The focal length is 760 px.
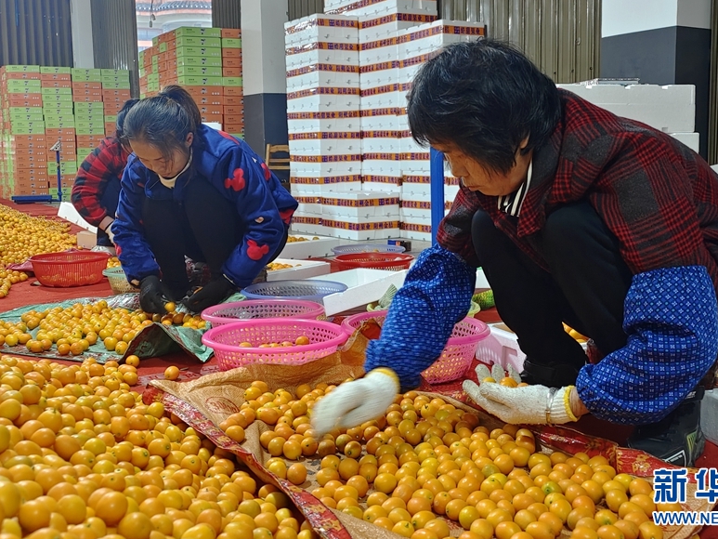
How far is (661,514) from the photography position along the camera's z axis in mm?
1392

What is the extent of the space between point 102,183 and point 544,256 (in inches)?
141

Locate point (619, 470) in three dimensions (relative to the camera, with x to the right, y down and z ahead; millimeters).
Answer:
(548, 424, 1580)

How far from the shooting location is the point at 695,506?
1.41m

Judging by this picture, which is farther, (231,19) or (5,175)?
(5,175)

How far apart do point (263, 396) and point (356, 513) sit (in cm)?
67

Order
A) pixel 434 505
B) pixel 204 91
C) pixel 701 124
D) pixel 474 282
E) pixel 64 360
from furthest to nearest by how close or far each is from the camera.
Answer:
pixel 204 91 > pixel 701 124 > pixel 64 360 > pixel 474 282 > pixel 434 505

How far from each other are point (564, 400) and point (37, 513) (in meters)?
1.00

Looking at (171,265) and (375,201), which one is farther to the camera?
(375,201)

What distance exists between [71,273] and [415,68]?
309 cm

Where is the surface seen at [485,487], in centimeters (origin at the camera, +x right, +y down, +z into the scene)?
(26, 44, 152)

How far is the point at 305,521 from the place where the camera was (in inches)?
53.4

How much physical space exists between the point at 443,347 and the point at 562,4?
4.47 meters

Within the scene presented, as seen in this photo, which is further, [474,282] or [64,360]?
[64,360]

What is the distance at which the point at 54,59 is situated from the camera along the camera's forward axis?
15935mm

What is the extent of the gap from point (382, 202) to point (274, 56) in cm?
352

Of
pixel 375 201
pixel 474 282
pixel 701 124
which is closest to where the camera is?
pixel 474 282

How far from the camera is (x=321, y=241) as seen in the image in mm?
5983

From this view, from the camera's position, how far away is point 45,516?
1034 mm

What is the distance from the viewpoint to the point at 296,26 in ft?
23.6

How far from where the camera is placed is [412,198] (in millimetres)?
6490

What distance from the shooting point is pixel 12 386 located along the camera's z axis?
1.51 metres

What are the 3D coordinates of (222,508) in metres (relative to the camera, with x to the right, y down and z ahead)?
(-0.24, 0.42, 1.32)
